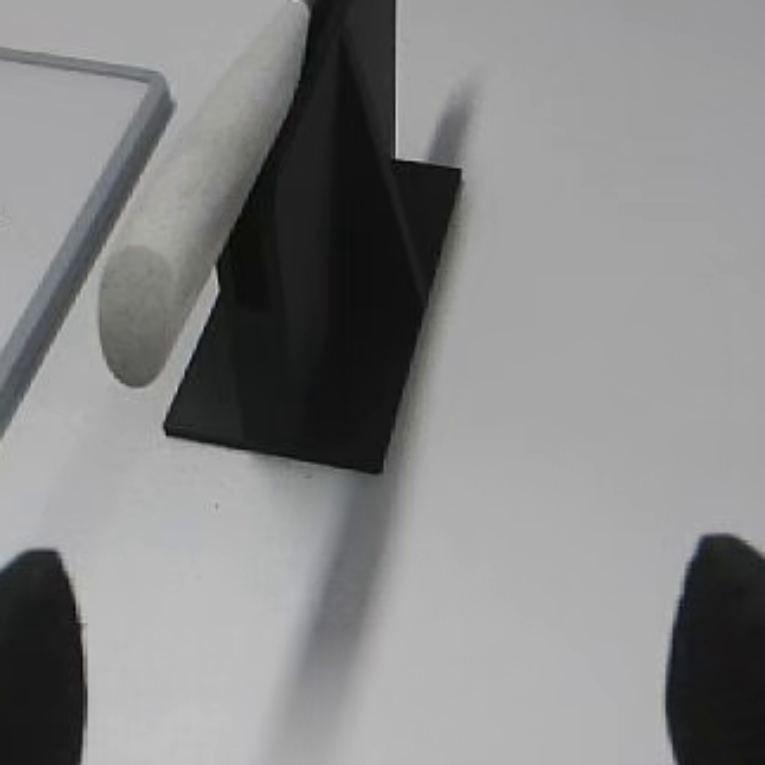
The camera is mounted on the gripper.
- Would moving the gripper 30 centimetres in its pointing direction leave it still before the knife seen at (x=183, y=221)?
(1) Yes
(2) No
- (2) No
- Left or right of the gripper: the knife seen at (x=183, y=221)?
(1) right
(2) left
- (2) left
